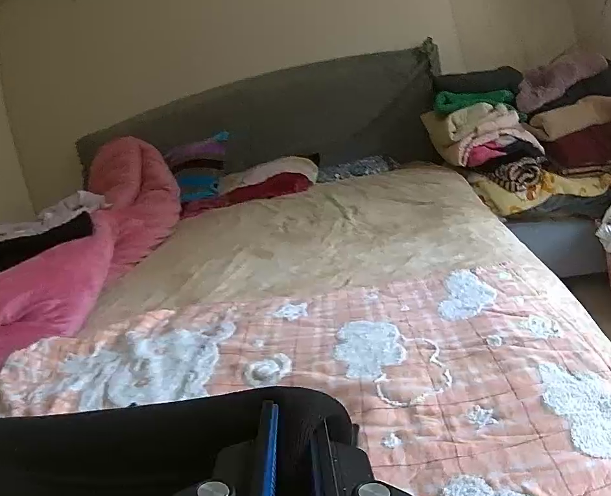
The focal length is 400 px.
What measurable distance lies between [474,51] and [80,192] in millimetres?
2099

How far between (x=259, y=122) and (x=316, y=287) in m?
1.464

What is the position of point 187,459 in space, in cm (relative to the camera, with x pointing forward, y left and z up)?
(13.8, 4.7, -8.3)

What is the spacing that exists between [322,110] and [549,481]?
192.1 centimetres

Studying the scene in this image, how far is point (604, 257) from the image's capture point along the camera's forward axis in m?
1.218

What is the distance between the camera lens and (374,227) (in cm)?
100.8

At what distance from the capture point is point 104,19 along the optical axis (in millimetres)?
2093

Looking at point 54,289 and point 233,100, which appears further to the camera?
point 233,100

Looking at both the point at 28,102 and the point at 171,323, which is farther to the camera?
the point at 28,102

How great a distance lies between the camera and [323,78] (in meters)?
1.930

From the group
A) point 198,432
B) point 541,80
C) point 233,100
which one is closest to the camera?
point 198,432

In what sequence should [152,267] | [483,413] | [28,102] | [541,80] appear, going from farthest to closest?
1. [28,102]
2. [541,80]
3. [152,267]
4. [483,413]

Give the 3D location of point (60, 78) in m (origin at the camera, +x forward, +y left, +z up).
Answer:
(2.228, 1.664, 1.268)

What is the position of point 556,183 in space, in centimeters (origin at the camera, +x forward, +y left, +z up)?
(129.0, -94.6, 28.5)

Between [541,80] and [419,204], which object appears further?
[541,80]

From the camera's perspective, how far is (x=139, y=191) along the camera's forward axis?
1762mm

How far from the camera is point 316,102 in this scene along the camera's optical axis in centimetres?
194.0

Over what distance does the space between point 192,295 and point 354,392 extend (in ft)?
1.661

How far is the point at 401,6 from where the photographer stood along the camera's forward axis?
1907mm

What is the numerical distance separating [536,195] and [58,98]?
286.4 centimetres

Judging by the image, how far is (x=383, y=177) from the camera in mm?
1641

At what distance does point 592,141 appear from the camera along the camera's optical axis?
125.1cm

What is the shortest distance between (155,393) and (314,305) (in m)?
0.298
